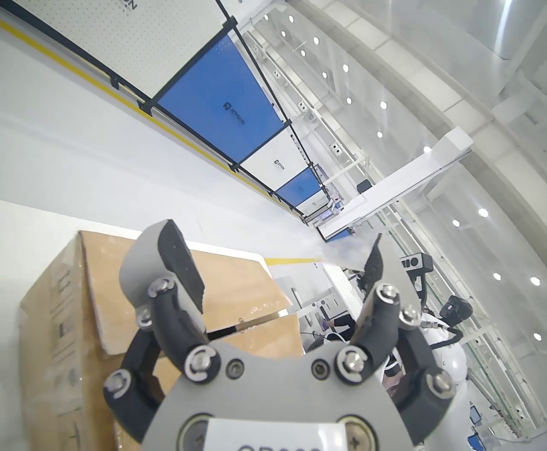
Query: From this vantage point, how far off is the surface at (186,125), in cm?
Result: Roughly 225.8 centimeters.
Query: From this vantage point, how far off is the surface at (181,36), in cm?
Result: Roughly 157.1 centimeters.
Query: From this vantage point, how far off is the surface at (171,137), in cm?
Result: Roughly 210.7 centimeters.
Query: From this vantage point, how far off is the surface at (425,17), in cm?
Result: Roughly 574.9 centimeters.
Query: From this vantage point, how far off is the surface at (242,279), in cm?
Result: Roughly 32.7 centimeters.
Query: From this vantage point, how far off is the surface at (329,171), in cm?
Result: Roughly 876.3 centimeters.
